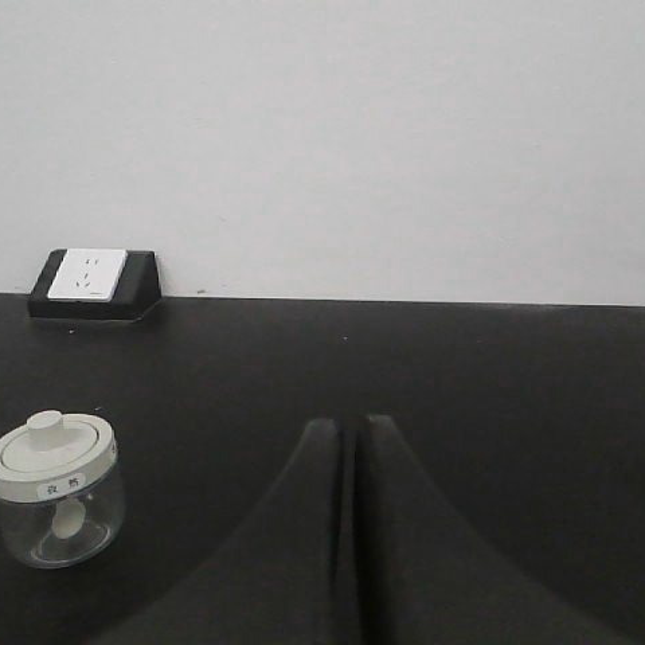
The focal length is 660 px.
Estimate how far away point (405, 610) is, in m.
0.067
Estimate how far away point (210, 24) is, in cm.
80.5
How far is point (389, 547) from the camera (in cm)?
7.9
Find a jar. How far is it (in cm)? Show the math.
Location: (54, 476)
Edge pixels: (41, 411), (72, 563)
Span in the image = sqrt((72 - 41)^2 + (563 - 411)^2) = 155 px
Physical span ≈ 10.4 cm
Distance = focal length * physical span / span in the image = 660 * 10.4 / 155 = 44.3 cm
